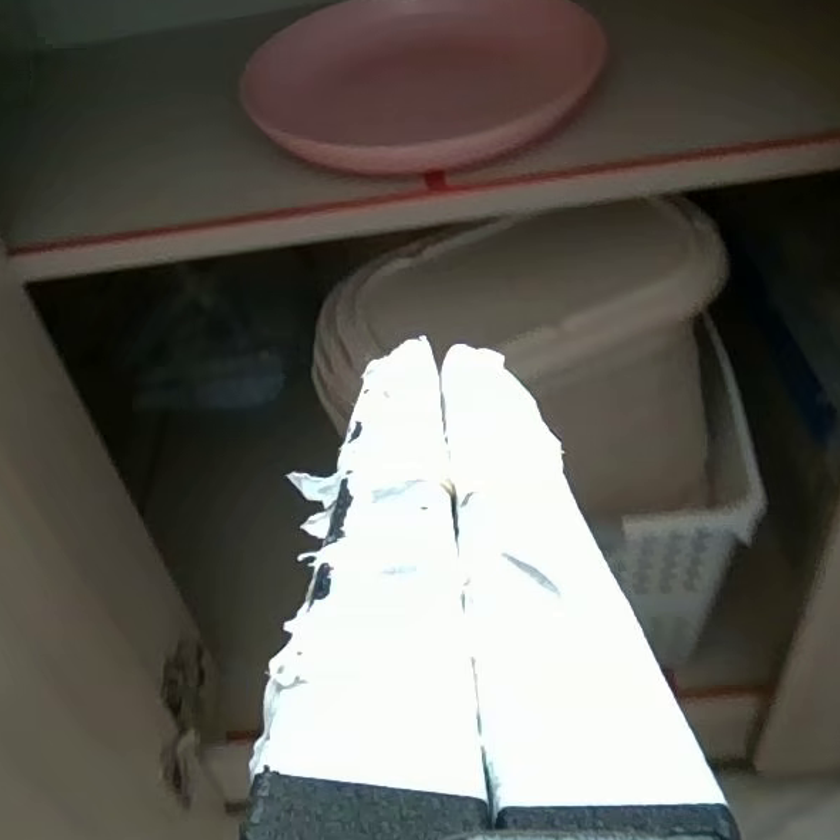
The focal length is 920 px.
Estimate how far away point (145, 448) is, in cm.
93.4
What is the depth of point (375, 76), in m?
0.547
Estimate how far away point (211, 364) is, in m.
1.003
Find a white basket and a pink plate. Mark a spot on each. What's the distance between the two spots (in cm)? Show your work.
White basket: at (665, 549), depth ≈ 59.2 cm
Pink plate: at (420, 77), depth ≈ 53.8 cm
Offset in the image plane ≈ 32.6 cm
Depth offset = 59.2 − 53.8 = 5.4 cm
Total distance = √(offset in the image plane² + depth offset²) = √(32.6² + 5.4²) = 33.0 cm
